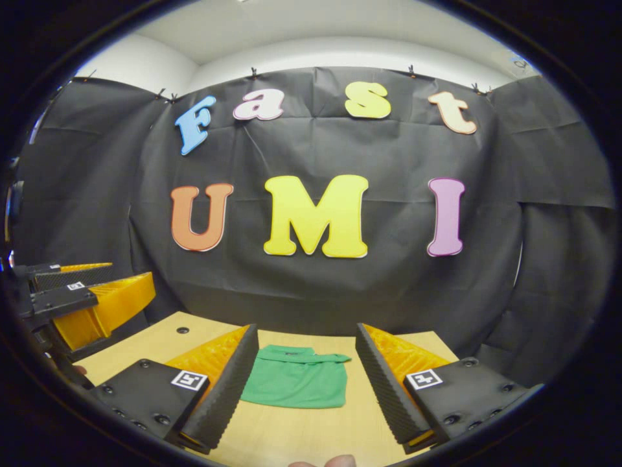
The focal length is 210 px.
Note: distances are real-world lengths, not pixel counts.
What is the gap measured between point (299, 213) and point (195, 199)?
42.9 cm

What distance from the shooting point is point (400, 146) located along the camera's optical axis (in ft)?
2.26

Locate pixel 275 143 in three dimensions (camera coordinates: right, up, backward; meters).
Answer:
(-0.135, 0.391, -0.718)

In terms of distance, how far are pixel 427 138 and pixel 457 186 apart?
0.851 ft

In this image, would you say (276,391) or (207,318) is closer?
(276,391)

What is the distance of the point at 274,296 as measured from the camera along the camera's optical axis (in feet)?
2.29

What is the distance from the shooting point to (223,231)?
0.72m

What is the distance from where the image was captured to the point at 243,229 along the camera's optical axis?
713mm

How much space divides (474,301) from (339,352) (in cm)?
60.3

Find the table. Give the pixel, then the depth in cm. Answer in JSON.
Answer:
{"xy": [149, 344], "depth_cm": 44.8}

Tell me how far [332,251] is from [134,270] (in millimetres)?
916

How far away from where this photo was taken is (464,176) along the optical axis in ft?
2.10

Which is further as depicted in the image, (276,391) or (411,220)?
(411,220)

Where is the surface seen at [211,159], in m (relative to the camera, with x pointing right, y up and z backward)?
(-0.402, 0.343, -0.726)

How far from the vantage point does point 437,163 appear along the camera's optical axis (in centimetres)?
66.3

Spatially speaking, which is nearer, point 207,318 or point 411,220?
point 411,220

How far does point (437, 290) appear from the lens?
640 millimetres

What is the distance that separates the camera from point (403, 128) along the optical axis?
695 mm

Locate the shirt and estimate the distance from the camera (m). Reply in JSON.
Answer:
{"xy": [295, 384], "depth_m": 0.412}

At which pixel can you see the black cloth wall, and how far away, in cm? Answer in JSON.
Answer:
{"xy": [304, 286], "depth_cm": 68.4}
